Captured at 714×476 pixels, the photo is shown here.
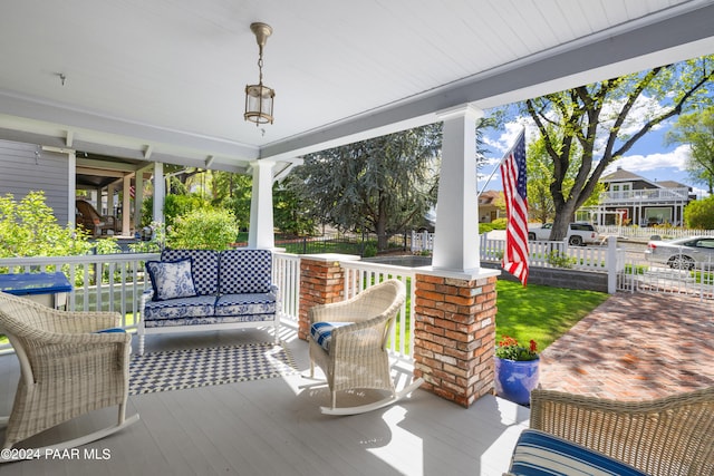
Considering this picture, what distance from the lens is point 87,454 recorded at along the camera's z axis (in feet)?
6.93

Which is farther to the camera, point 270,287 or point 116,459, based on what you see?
point 270,287

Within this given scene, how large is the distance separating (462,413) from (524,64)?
2.69 meters

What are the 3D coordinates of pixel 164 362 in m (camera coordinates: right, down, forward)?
(-1.90, 1.24, 3.55)

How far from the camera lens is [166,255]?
4355 mm

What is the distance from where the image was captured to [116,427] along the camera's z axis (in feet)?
7.64

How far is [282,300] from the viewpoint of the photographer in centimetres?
520

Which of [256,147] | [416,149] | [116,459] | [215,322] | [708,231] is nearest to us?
[116,459]

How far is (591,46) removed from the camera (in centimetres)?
244

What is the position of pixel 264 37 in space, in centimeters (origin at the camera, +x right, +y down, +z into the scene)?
(-62, -135, 241)

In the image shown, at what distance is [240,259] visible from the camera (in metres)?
4.59

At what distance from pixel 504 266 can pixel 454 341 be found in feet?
2.69

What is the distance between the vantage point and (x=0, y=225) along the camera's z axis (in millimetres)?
5090

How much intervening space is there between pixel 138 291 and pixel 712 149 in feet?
98.7

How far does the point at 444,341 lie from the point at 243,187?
59.2 feet

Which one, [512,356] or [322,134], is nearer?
[512,356]

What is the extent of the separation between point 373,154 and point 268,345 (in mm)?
9309

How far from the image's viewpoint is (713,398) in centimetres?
132

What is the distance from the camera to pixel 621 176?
30203mm

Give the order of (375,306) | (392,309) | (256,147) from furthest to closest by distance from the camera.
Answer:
(256,147) → (375,306) → (392,309)

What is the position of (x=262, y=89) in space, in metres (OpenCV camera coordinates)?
(-0.70, -1.10, 2.66)

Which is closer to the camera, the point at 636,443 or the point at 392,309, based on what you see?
the point at 636,443

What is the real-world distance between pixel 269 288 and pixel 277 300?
1.50ft
